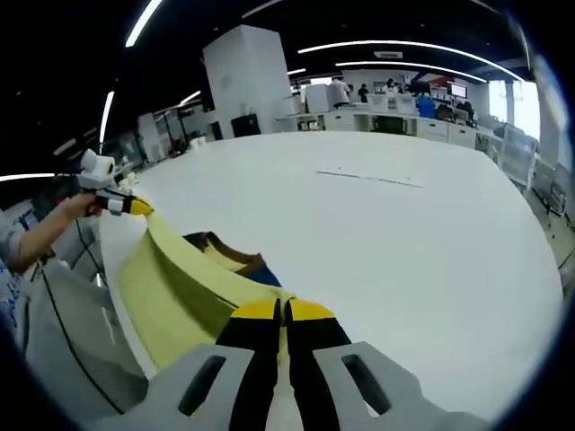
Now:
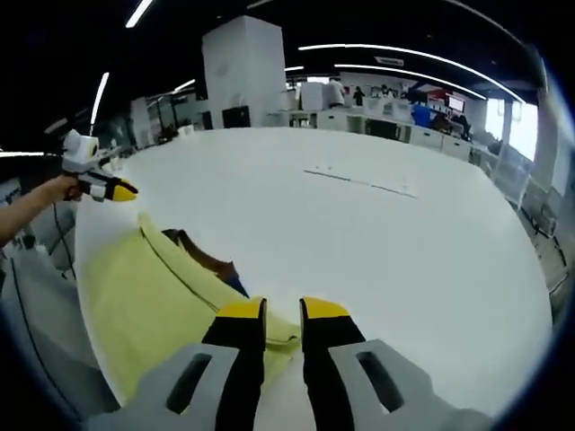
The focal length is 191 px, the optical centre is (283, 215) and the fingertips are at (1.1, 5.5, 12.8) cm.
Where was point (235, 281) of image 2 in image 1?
[264, 270]
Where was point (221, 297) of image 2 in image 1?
[242, 294]
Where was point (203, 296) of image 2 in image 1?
[223, 295]
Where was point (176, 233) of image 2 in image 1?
[205, 235]
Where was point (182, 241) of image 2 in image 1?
[212, 241]
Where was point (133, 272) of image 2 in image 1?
[160, 274]
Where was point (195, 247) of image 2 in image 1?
[224, 245]
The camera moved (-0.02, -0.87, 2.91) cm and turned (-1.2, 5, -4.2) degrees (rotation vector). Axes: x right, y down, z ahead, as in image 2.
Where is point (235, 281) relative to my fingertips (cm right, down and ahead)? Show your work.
Same point in image 1: (264, 270)
Lens distortion: too large to triangulate
Depth ~ 20.3 cm
Right of the camera ~ -5.5 cm
Down from the camera ~ 7.5 cm
Offset = (right, down, depth) - fingertips = (-5.5, 7.5, 20.3) - (1.1, 5.5, 12.8) = (-6.6, 2.0, 7.5) cm
Between the fingers? no
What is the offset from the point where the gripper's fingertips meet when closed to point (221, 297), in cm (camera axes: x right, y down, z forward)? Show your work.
Same point in image 1: (242, 294)
Lens distortion: too large to triangulate
Depth ~ 18.7 cm
Right of the camera ~ -6.8 cm
Down from the camera ~ 9.0 cm
Offset = (right, down, depth) - fingertips = (-6.8, 9.0, 18.7) - (1.1, 5.5, 12.8) = (-7.9, 3.5, 5.9) cm
Between the fingers? no
